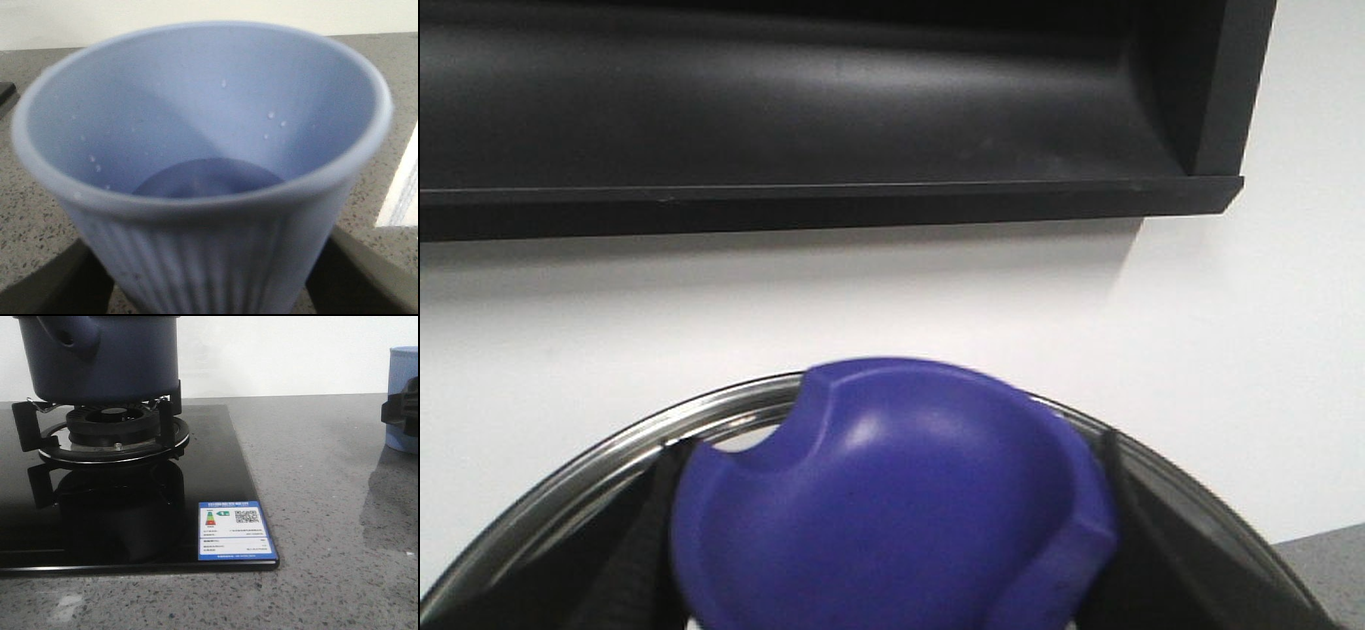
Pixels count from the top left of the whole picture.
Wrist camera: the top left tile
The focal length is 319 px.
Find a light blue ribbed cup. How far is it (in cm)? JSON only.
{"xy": [203, 164], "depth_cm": 12.3}
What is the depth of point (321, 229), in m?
0.062
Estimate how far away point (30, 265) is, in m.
0.160
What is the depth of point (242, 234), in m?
0.050
